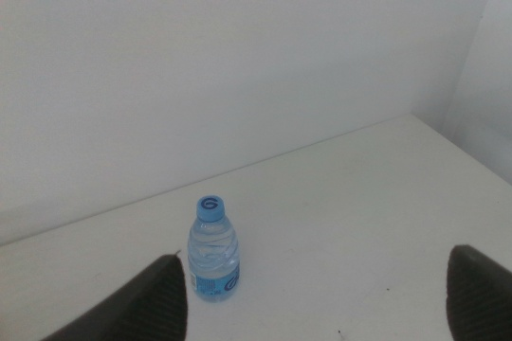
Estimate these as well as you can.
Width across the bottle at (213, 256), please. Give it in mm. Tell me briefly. For the bottle at (213, 256), the width is 64 millimetres.
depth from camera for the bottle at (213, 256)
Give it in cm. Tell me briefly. The bottle at (213, 256) sits 52.9 centimetres from the camera.
